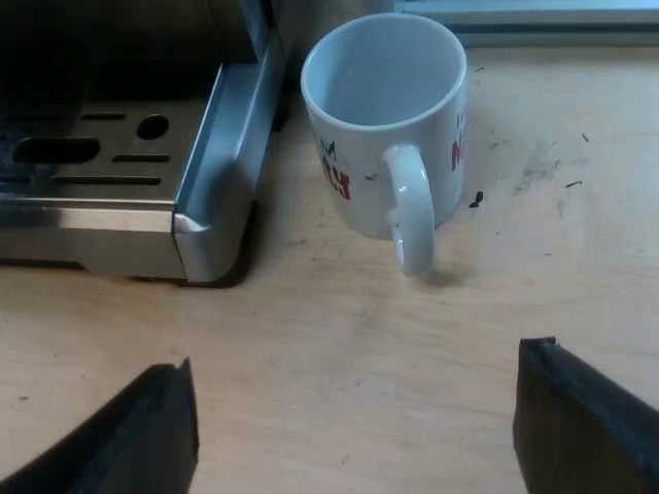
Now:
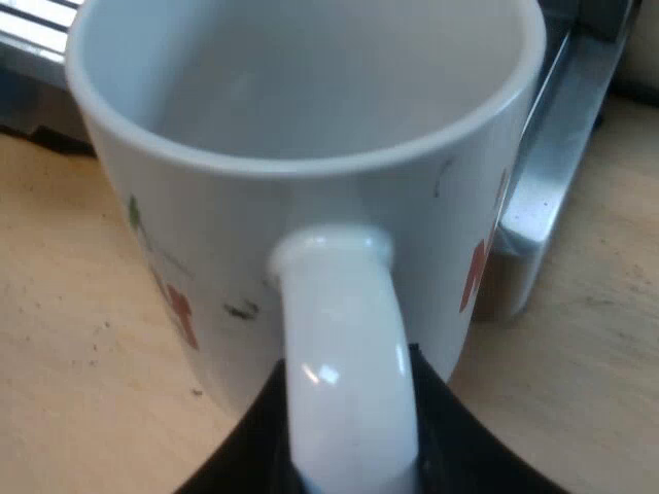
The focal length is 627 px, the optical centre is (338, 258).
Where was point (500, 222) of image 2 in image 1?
[193, 207]
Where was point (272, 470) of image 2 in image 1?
on the gripper
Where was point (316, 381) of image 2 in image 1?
moved
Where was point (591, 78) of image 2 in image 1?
[247, 85]
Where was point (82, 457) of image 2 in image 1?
out of view
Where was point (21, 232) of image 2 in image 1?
out of view
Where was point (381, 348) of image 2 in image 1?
moved
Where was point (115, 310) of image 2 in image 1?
out of view
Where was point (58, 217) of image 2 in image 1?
out of view
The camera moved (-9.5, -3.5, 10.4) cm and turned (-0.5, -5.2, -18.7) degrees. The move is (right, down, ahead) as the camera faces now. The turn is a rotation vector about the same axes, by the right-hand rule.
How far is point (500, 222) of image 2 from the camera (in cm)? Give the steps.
Match in image 1: (193, 207)
Lens distortion: small
Without the rotation = (193, 207) rotated by (0.5, 5.2, 18.7) degrees = (275, 168)
Shift in x = 275 - 500 = -225 px
Pixels from centre = 275 - 338 = -63 px
Depth = (focal length × move right - pixels from centre × move ahead) / shift = (627 × (-9.5) - (-63) × 10.4) / (-225) = (-5956.5 - (-655.2)) / (-225) = -5301.3 / (-225) = 23.6 cm
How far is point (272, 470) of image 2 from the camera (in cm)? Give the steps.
Match in image 1: it moves with the camera, so can't triangulate
Depth ≈ 7.2 cm
